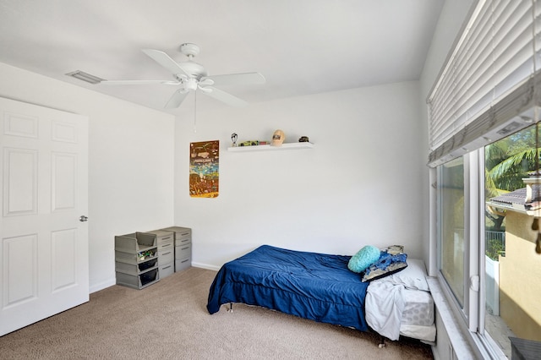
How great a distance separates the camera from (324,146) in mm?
3510

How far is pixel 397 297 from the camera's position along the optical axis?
7.27 ft

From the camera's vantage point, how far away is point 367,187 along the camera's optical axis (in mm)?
3277

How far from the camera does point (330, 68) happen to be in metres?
2.75

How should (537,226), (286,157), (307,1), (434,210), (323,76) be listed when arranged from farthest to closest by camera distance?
(286,157) > (323,76) > (434,210) > (307,1) > (537,226)

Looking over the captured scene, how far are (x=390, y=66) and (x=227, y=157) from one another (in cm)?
245

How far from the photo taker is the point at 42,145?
2.74m

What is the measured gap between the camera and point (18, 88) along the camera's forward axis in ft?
8.80

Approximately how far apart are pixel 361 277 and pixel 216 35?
247 centimetres

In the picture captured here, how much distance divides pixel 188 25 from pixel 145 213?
293cm

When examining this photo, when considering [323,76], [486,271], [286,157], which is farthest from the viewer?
[286,157]

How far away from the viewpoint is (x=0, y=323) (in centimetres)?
241

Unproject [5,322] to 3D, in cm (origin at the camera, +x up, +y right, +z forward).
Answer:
(-128, -238, 244)

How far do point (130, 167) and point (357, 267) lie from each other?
322 centimetres

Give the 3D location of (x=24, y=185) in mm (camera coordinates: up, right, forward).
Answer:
(-53, -2367, 2619)

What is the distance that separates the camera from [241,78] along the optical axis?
2061mm

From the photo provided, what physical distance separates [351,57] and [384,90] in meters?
0.91

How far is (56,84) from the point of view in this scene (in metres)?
2.99

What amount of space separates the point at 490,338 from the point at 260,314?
197 centimetres

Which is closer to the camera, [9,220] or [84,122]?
[9,220]

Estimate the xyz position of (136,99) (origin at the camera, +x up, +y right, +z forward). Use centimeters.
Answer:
(109, -181, 367)

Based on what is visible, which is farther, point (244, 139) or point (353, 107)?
point (244, 139)

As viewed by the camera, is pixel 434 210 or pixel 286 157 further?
pixel 286 157
